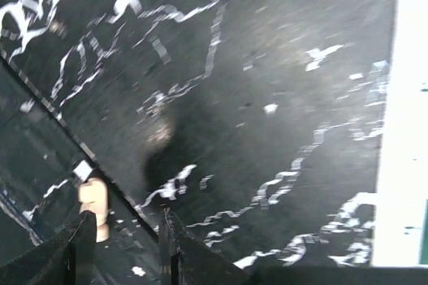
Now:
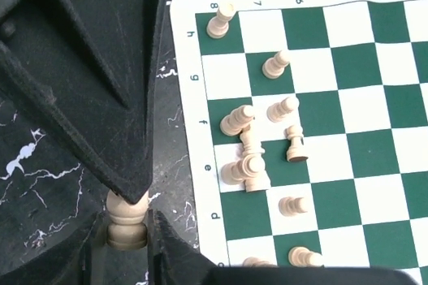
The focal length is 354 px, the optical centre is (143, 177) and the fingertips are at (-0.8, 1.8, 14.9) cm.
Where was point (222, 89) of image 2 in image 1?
out of view
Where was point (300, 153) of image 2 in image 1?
out of view
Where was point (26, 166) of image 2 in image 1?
[144, 1]
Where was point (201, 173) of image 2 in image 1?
[423, 10]
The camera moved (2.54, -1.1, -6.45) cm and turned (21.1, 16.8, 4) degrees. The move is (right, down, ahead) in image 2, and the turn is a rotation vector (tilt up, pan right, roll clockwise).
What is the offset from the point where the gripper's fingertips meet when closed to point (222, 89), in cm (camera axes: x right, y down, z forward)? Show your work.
Same point in image 1: out of view, so can't triangulate
Depth ≈ 28.1 cm
Right of the camera = (x − centre x) × depth / focal length = (222 − 143) × 28.1 / 354 = 6.3 cm
Down from the camera = (y − centre y) × depth / focal length = (89 − 177) × 28.1 / 354 = -7.0 cm
From the fingertips = (right, down, depth) − fingertips = (6.3, -7.0, 28.1) − (-0.8, 1.8, 14.9) = (7.1, -8.8, 13.2) cm
Between the fingers? no
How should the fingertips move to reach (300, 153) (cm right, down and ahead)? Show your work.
Same point in image 1: out of view, so can't triangulate
Depth ≈ 26.4 cm
Right of the camera = (x − centre x) × depth / focal length = (300 − 143) × 26.4 / 354 = 11.7 cm
Down from the camera = (y − centre y) × depth / focal length = (153 − 177) × 26.4 / 354 = -1.8 cm
From the fingertips = (right, down, depth) − fingertips = (11.7, -1.8, 26.4) − (-0.8, 1.8, 14.9) = (12.5, -3.6, 11.5) cm
Between the fingers? no
